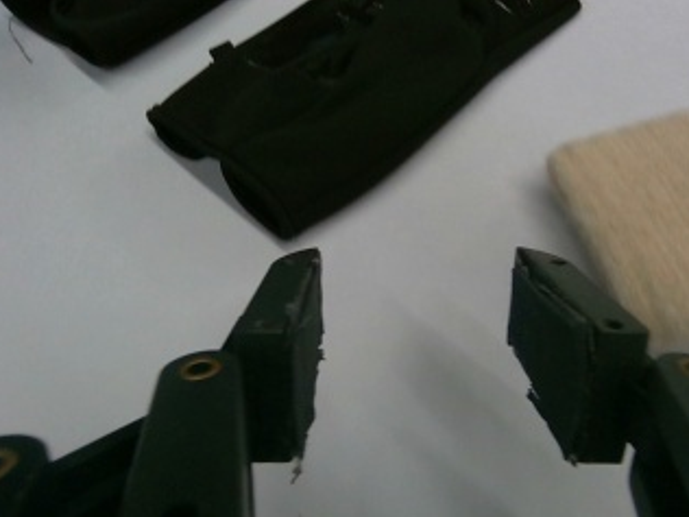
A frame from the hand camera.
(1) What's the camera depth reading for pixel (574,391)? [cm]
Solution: ~7.1 centimetres.
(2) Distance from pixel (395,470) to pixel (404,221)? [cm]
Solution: ~7.9 centimetres.
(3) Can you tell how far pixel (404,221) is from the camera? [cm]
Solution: ~16.2 centimetres.
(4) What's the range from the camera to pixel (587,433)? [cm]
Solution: ~7.0 centimetres.
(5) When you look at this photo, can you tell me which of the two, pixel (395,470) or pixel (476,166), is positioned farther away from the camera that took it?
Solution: Pixel (476,166).
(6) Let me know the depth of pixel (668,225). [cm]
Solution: ~12.6 centimetres.
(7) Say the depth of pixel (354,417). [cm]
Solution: ~13.1 centimetres.
